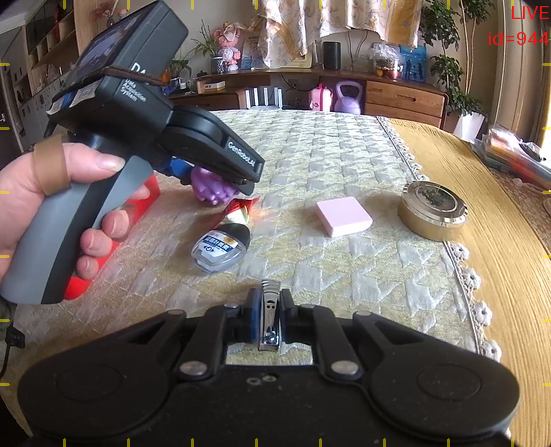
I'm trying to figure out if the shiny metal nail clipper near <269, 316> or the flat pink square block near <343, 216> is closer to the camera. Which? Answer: shiny metal nail clipper
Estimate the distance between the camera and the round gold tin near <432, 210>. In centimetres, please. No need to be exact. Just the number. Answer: 20
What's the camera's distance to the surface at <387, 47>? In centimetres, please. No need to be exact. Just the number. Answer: 112
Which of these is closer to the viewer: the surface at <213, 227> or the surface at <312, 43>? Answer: surface at <213, 227>
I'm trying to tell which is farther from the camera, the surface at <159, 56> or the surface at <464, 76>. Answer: surface at <464, 76>
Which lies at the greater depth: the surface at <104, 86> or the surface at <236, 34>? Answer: surface at <236, 34>
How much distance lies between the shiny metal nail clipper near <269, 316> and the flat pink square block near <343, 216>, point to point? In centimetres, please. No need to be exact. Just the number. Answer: 13
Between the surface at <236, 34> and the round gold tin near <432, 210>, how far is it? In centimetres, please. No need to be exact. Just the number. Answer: 195
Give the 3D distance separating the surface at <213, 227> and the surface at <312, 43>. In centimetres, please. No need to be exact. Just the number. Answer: 169
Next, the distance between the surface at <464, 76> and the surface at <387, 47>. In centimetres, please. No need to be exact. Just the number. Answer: 54
